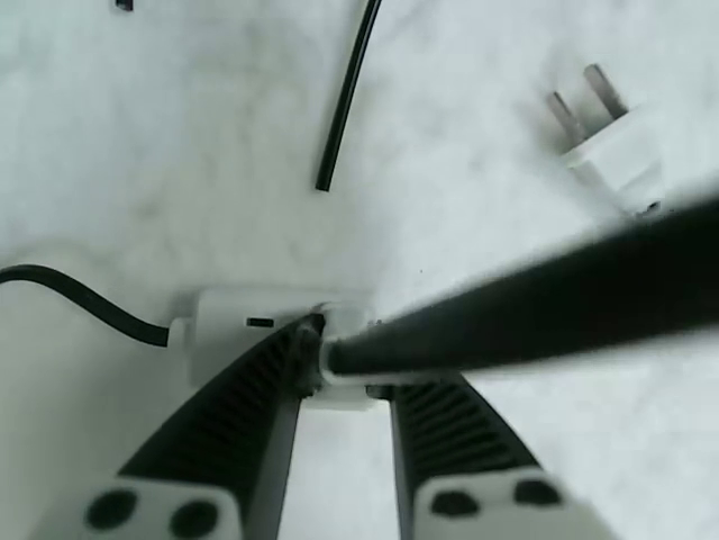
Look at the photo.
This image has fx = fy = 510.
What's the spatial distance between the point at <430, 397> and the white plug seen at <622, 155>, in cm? I'd say 7.1 cm.
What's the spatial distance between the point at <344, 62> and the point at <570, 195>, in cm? I'd say 6.1 cm.
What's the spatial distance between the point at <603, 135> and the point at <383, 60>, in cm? I'd say 5.4 cm.
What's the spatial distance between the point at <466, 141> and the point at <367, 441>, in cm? I'd say 7.9 cm.
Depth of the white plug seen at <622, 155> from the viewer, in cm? Around 11.8 cm.
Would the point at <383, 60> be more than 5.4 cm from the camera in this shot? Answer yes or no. yes
